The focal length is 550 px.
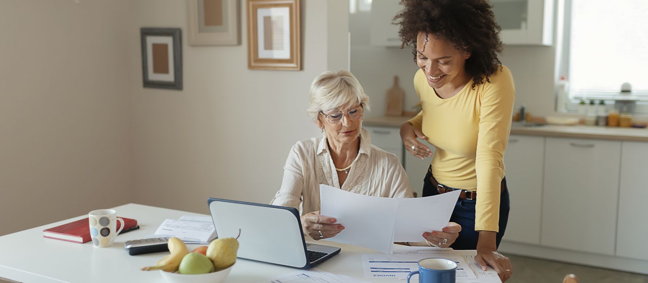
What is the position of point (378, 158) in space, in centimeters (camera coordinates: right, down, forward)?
(21, 6, 210)

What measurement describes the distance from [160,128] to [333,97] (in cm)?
179

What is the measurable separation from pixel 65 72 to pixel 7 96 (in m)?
0.37

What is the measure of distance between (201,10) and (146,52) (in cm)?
51

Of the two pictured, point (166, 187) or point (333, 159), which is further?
point (166, 187)

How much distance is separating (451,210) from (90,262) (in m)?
1.05

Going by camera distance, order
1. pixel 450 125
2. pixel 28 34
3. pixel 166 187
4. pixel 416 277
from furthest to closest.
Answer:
pixel 166 187, pixel 28 34, pixel 450 125, pixel 416 277

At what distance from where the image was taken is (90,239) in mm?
1801

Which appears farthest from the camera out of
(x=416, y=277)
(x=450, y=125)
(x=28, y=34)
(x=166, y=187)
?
(x=166, y=187)

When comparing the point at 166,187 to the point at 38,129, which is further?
the point at 166,187

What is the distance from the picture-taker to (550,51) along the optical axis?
13.2 ft

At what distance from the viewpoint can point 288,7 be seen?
286 centimetres

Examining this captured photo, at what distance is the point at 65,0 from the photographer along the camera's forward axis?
9.96 feet

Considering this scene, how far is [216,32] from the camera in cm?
312

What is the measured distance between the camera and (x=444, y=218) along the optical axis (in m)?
1.59

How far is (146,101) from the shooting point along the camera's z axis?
11.4ft

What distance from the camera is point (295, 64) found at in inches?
114

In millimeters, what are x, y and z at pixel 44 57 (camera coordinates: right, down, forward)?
(-1499, -453, 2957)

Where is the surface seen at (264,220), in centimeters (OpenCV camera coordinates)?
(-16, 22, 151)

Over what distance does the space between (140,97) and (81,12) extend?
0.61 m

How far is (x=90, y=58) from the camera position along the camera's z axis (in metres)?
3.23

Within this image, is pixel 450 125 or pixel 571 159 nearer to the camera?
pixel 450 125

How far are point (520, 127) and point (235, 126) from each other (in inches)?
78.2
